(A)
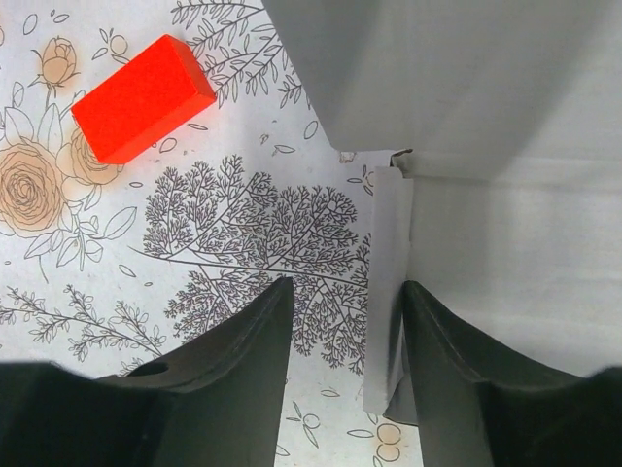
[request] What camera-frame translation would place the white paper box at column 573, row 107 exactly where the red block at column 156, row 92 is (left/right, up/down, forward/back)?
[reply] 0.139 m to the left, then 0.013 m up, then 0.024 m forward.
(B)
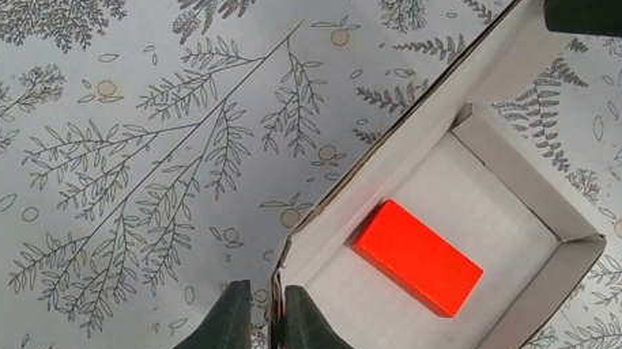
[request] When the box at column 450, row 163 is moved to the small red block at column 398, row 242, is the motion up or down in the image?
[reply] Down.
